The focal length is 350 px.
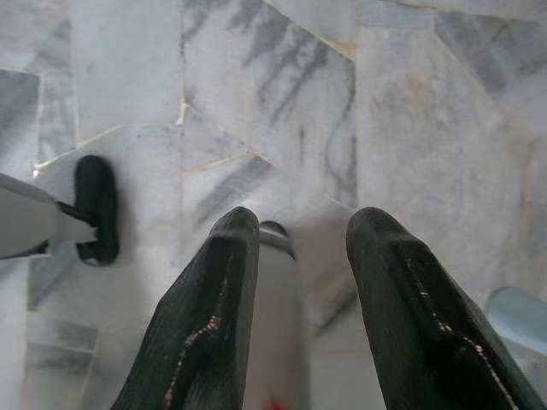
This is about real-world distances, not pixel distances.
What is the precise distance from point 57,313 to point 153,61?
50.5 cm

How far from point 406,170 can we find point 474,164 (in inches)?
5.21

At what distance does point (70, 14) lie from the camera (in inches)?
25.20

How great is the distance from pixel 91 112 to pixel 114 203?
0.581ft

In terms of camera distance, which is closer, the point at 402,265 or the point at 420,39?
the point at 402,265

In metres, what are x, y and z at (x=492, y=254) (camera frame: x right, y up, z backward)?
(0.415, -0.098, -0.651)

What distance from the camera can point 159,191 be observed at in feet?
2.11

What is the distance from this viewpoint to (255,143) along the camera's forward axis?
2.107 feet

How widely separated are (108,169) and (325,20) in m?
0.49

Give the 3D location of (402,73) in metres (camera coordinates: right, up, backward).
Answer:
(0.242, 0.243, -0.646)

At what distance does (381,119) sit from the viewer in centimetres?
64.5

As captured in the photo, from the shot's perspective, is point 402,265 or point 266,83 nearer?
point 402,265

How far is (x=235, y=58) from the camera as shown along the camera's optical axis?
0.64m

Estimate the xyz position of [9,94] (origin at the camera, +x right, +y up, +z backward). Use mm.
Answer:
(-494, 202, -641)

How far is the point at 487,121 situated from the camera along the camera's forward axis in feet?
2.13

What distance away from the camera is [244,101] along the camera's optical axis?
2.106 ft

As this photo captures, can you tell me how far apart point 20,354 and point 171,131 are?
505 millimetres

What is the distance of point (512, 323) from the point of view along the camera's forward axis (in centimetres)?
61.7

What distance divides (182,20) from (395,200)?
1.712 feet

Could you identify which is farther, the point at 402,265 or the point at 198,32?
the point at 198,32

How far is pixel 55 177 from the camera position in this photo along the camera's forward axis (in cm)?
64.1
